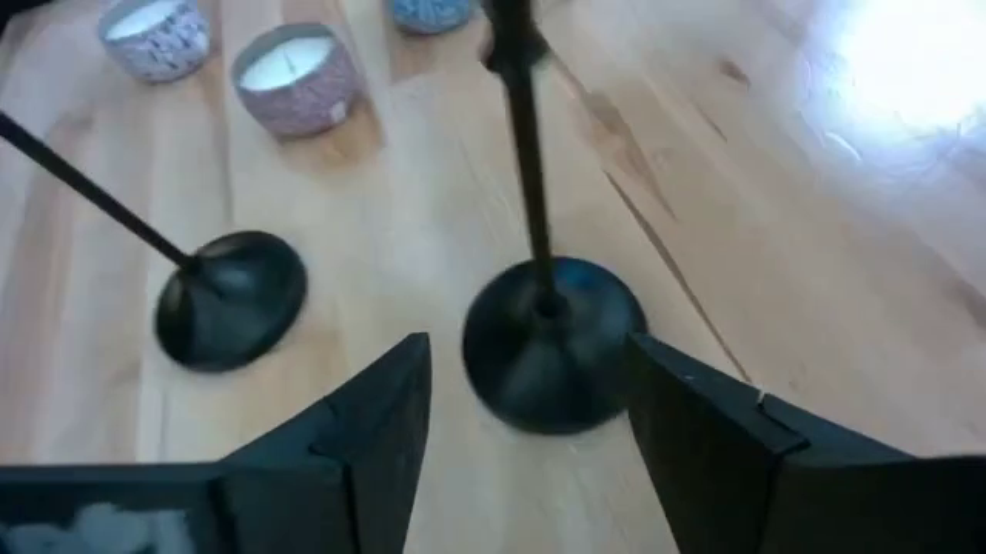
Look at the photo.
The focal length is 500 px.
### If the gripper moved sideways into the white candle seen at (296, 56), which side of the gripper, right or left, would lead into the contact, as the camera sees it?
left

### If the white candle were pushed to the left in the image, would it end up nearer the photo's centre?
no

